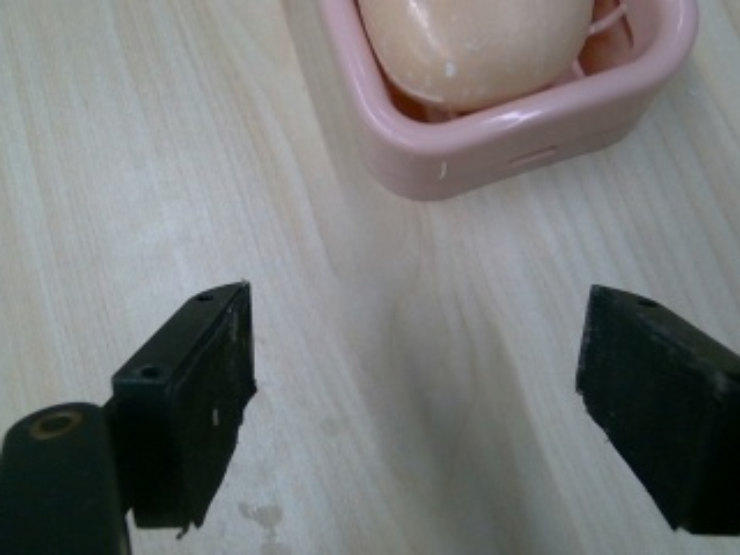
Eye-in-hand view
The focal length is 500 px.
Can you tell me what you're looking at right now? I see a peach-coloured bar of soap in a pink dish on a light wood-grain surface, with my black gripper fingers on either side below it.
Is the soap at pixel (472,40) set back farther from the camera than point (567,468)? No
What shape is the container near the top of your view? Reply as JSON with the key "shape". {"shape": "rectangular with rounded corners"}
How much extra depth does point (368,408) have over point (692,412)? 78 mm
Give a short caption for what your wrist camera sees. Soap bar in a pink dish
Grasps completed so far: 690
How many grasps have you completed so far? 690 grasps
